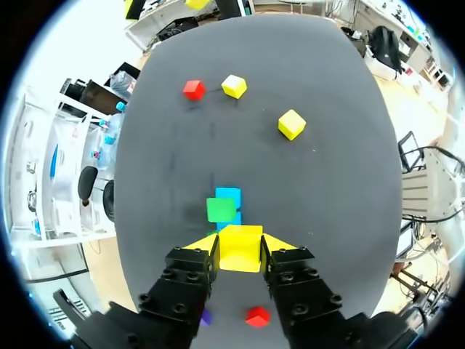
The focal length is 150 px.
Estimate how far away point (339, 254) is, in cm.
19.3
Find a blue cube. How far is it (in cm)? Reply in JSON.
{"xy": [223, 192], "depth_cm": 21.4}
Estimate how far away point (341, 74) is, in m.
0.220
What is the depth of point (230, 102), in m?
0.261
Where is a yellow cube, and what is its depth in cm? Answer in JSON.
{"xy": [235, 85], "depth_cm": 22.8}
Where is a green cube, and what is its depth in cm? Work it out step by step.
Pixel: (220, 207)
Endpoints: (221, 198), (221, 222)
Size in the image = 222 - 198 = 24 px
Real size ≈ 3.0 cm
Distance = focal length × real size / size in the image = 150 × 3.0 / 24 = 18.8 cm
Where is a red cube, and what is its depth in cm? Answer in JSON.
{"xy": [194, 90], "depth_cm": 24.6}
